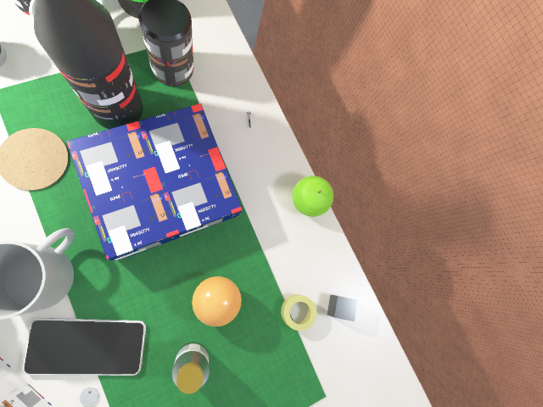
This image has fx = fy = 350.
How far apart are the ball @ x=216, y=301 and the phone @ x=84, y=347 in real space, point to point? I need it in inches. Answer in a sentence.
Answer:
The 3D distance between the ball @ x=216, y=301 and the phone @ x=84, y=347 comes to 7.5 in.
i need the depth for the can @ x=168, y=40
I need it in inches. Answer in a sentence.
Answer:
From where the picture was taken, the can @ x=168, y=40 is about 17.8 in away.
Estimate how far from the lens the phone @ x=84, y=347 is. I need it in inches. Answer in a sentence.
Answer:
From where the picture was taken, the phone @ x=84, y=347 is about 18.5 in away.
